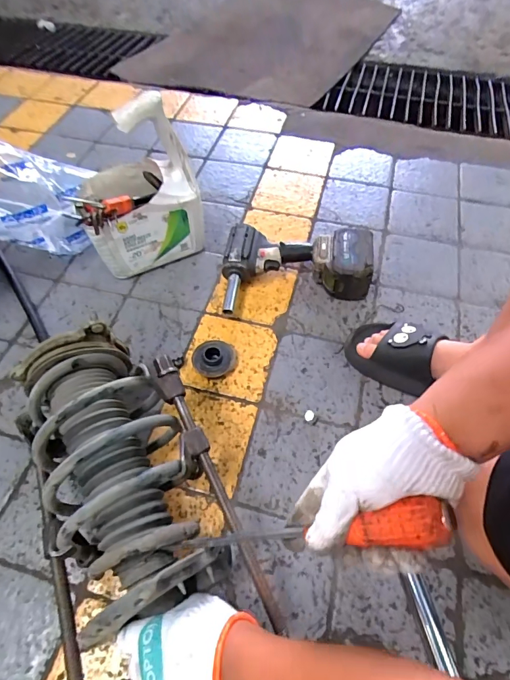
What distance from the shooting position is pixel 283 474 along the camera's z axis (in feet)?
1.949

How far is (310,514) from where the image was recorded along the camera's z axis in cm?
34.5

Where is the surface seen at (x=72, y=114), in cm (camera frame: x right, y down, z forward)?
(-55.4, -68.4, 122.9)

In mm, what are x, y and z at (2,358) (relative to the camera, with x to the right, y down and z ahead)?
(-450, 33, 721)

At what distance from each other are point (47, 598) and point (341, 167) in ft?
3.322

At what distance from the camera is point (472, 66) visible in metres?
1.358

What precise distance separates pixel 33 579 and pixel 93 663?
132 millimetres

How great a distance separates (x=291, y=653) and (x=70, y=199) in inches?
30.23

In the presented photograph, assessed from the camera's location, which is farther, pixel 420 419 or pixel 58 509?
pixel 58 509

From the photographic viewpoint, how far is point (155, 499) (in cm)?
48.2

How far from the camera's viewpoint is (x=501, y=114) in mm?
1200

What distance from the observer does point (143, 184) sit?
815 millimetres

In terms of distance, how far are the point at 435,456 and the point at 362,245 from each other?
52.7 centimetres

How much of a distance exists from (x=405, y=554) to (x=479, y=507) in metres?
0.118

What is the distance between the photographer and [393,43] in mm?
1479

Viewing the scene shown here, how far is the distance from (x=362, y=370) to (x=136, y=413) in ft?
1.232

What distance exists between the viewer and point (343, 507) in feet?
0.968

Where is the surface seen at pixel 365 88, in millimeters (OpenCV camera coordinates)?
(369, -839, 1345)

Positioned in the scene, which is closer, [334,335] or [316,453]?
[316,453]

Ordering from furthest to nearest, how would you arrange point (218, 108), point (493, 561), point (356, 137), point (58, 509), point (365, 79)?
point (365, 79)
point (218, 108)
point (356, 137)
point (58, 509)
point (493, 561)

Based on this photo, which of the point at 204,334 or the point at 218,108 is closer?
the point at 204,334

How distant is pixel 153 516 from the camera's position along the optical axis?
0.466 m

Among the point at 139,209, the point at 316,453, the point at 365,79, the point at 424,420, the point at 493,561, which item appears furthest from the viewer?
the point at 365,79
